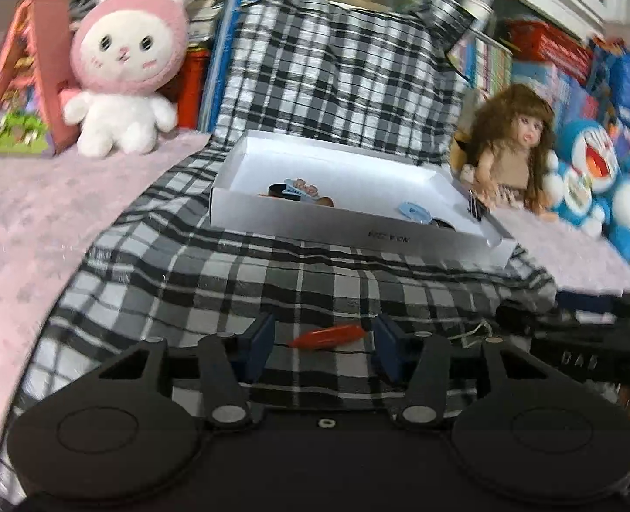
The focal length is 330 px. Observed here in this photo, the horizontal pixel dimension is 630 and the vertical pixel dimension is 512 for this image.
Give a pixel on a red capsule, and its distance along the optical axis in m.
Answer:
[327,336], 0.185 m

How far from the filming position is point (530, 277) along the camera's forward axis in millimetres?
304

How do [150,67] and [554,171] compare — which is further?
[554,171]

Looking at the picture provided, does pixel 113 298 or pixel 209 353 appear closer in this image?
pixel 209 353

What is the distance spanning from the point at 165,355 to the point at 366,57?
51.7 centimetres

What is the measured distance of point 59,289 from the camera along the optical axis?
0.552 feet

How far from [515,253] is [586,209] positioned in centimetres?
37.5

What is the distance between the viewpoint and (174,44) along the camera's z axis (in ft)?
1.074

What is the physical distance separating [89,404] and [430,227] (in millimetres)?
275

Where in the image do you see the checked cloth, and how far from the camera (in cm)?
(241,280), 21.4 cm

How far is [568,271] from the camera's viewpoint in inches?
13.81

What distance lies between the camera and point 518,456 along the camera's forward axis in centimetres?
4.1

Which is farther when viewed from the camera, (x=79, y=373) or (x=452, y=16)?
(x=452, y=16)

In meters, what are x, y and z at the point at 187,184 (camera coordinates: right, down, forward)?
(-0.135, -0.074, 0.319)

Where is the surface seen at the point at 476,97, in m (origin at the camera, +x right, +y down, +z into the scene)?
(0.314, -0.307, 0.523)

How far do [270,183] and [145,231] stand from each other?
0.173 meters

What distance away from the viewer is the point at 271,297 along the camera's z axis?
0.210m

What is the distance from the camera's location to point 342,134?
476 millimetres

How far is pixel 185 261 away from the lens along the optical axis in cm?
21.8
